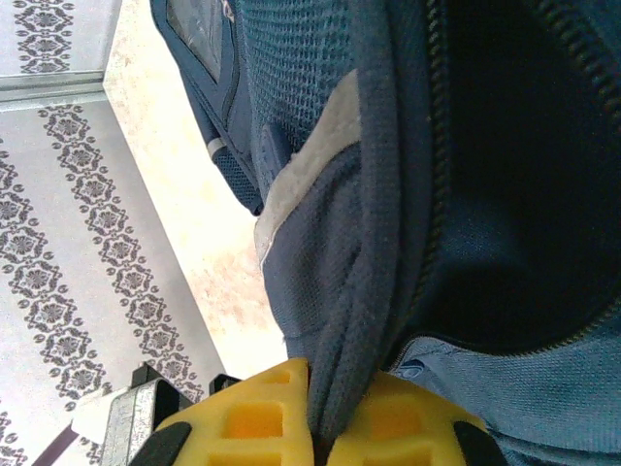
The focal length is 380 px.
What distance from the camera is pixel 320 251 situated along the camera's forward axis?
82 millimetres

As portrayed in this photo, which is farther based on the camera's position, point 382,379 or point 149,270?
point 149,270

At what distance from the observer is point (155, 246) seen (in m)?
0.718

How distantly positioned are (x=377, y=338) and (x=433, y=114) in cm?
3.8

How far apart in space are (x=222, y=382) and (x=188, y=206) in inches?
14.54

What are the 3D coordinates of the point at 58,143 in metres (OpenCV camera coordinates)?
(-0.441, -0.164, 0.661)

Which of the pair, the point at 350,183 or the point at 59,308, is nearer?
the point at 350,183

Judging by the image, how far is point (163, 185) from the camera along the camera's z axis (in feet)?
1.993

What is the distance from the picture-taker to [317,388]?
2.64 inches

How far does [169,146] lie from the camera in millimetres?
537

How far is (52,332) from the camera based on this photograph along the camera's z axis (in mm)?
606

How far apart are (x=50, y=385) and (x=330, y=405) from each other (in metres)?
0.696

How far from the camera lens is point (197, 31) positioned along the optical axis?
0.271 metres

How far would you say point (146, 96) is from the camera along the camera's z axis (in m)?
0.539

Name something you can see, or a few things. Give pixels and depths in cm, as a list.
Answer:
- zip [441,146]: 6.2 cm

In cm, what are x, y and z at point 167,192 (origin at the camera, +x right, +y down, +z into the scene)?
(-22.8, -7.1, 60.7)

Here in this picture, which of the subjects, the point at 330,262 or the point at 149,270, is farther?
the point at 149,270

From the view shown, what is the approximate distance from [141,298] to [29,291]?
167 mm
